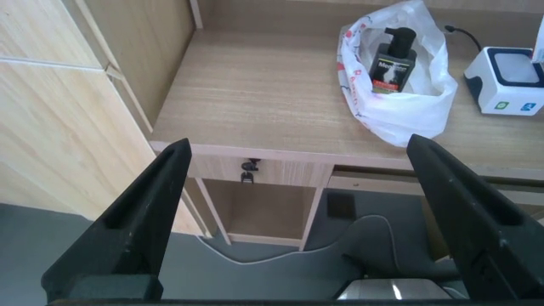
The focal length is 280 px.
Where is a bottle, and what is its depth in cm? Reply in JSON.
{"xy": [393, 64], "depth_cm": 45.0}
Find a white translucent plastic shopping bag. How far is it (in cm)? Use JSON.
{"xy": [406, 113], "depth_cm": 41.7}
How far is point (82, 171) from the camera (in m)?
0.682
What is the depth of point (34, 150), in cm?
63.3
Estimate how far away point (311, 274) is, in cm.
101.7
